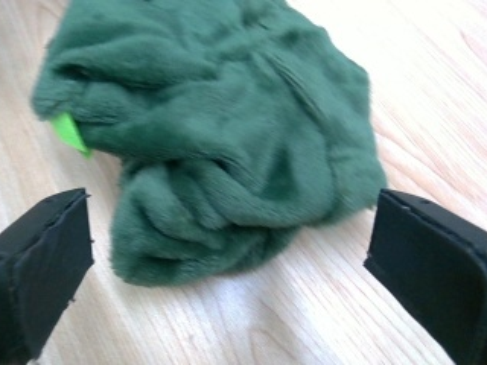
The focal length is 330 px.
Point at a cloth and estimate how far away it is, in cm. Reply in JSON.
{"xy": [210, 88], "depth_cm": 12.3}
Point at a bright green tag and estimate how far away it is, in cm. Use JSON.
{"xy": [64, 125], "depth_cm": 12.5}
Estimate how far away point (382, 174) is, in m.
0.132
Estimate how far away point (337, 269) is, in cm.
15.1
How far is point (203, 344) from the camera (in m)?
0.135
